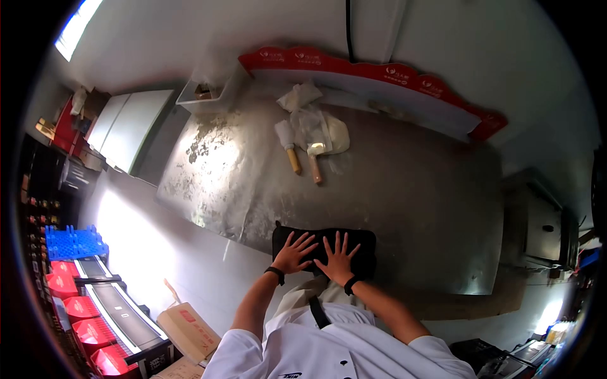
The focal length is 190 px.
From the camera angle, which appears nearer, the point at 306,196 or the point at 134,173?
the point at 306,196

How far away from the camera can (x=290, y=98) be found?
795mm

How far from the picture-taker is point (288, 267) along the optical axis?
590 mm

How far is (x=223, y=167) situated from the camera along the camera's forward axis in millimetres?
766

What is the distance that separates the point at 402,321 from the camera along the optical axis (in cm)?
32.6

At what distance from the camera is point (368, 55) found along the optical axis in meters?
0.611

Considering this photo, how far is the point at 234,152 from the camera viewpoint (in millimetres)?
788

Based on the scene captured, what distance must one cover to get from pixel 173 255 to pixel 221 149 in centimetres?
126.9

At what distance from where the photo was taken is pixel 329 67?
687 millimetres

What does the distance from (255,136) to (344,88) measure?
0.465 meters

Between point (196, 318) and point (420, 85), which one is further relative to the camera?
point (196, 318)

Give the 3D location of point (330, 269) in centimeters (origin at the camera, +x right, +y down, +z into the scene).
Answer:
(6.5, 25.2, 60.8)

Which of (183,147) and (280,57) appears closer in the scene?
(280,57)

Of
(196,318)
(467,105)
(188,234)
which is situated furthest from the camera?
(188,234)

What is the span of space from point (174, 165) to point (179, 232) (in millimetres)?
1082

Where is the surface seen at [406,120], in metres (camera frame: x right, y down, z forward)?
(0.434, -0.334, 0.765)

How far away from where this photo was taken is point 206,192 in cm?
74.2

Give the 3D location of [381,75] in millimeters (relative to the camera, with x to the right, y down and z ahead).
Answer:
(293, -493, 662)

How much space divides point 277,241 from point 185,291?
1.670m

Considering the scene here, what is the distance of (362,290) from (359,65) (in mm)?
825

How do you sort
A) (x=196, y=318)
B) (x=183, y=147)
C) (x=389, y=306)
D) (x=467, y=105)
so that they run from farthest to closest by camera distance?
(x=196, y=318) → (x=183, y=147) → (x=467, y=105) → (x=389, y=306)

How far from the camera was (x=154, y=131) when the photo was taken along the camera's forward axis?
89.7cm

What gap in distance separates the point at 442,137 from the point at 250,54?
39.14 inches
